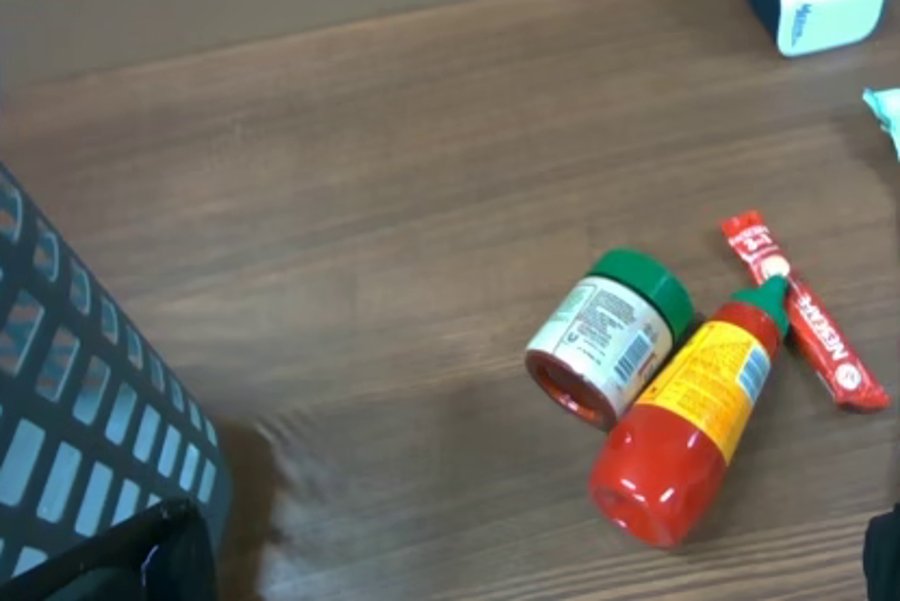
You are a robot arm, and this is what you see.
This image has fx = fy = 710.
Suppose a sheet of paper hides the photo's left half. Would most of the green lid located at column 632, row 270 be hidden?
No
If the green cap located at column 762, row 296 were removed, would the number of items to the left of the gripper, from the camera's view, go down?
No
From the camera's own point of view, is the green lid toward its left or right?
Right
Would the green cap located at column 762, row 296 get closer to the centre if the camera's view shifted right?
Yes
